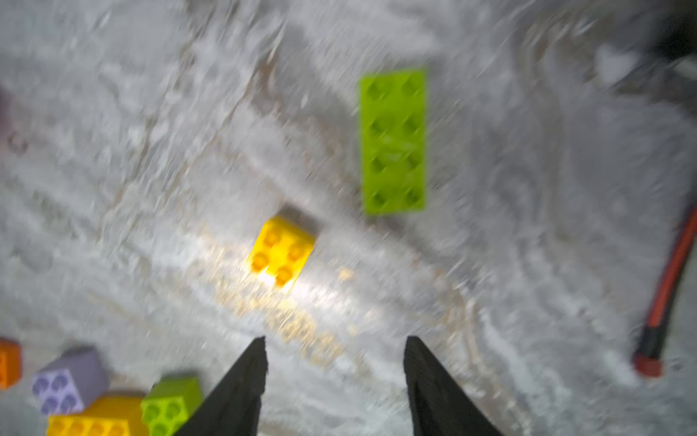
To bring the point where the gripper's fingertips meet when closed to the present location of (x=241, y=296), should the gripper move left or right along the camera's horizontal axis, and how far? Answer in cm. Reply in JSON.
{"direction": "left", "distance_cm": 7.0}

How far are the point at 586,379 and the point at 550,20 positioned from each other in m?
0.220

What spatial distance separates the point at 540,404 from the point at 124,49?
0.360 m

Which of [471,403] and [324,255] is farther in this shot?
[324,255]

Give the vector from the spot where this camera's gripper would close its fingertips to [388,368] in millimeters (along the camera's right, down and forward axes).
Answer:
(37, 55, 83)

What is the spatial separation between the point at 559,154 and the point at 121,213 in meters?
0.290

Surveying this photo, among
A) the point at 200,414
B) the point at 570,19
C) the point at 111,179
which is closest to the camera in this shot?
the point at 200,414

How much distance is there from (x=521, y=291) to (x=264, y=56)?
0.716 ft

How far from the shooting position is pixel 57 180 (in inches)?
6.67

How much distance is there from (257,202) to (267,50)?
0.087 metres

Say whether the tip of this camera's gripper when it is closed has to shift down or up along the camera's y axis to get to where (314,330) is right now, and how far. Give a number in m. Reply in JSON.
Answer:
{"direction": "down", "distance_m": 0.028}

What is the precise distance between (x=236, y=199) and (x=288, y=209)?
3.6 cm

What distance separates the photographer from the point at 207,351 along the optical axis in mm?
185

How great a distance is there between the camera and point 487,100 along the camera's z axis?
14.6 cm

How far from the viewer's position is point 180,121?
0.518 feet

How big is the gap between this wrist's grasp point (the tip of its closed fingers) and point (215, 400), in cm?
4.5

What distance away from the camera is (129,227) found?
0.172 meters

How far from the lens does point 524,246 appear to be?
0.520 feet

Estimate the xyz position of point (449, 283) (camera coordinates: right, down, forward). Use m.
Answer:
(0.075, 0.044, 0.165)

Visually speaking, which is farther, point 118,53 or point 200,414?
point 118,53

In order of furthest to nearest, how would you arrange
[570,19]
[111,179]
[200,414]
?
[111,179], [570,19], [200,414]

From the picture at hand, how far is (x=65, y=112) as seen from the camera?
161 millimetres

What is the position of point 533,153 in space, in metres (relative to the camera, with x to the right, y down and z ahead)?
(0.120, -0.034, 0.149)

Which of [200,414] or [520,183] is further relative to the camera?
[520,183]

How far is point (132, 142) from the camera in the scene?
16.2 centimetres

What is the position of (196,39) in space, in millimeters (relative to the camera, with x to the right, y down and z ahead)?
(-86, -99, 149)

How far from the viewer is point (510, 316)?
167 millimetres
